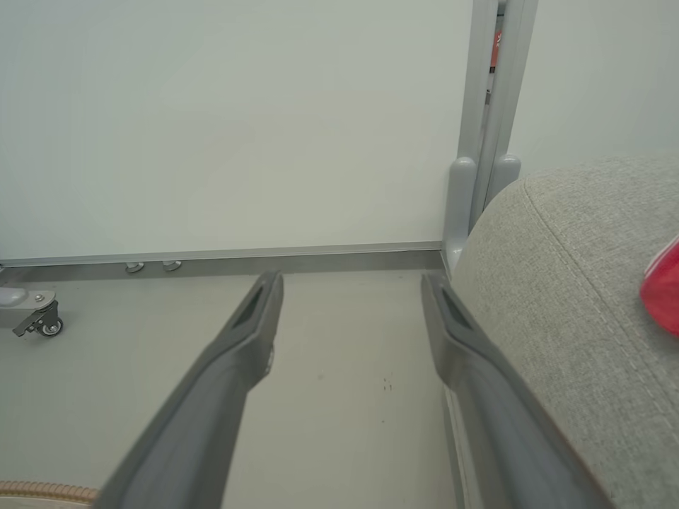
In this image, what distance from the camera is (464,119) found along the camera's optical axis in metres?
0.497

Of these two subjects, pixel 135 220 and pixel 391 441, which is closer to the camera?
pixel 391 441

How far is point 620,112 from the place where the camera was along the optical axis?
0.473 m

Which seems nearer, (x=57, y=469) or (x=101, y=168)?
(x=57, y=469)

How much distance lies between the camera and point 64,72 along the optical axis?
0.476 meters

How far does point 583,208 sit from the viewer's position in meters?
0.212

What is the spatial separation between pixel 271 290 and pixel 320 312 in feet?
1.704

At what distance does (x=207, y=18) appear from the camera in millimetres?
435

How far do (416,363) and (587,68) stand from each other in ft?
1.534

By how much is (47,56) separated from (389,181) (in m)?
0.526

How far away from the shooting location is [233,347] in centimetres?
8.1

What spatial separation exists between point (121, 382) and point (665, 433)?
62.6 cm

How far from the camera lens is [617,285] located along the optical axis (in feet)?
0.537

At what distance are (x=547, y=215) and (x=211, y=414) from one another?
0.778ft

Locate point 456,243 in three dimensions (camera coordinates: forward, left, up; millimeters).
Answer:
(593, -202, 18)

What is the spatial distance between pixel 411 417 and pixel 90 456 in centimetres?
42.4

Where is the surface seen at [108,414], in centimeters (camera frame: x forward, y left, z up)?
(48.6, 33.0, -23.0)

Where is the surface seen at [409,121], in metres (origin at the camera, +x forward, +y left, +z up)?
(0.503, -0.103, 0.193)

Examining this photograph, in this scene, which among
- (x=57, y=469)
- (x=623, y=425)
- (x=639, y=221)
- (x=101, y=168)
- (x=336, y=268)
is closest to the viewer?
(x=623, y=425)

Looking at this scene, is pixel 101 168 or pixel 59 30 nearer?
pixel 59 30

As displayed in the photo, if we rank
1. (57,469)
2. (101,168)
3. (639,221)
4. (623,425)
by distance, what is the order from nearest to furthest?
(623,425), (639,221), (57,469), (101,168)

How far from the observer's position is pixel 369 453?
1.376ft

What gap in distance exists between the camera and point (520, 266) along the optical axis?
8.71 inches
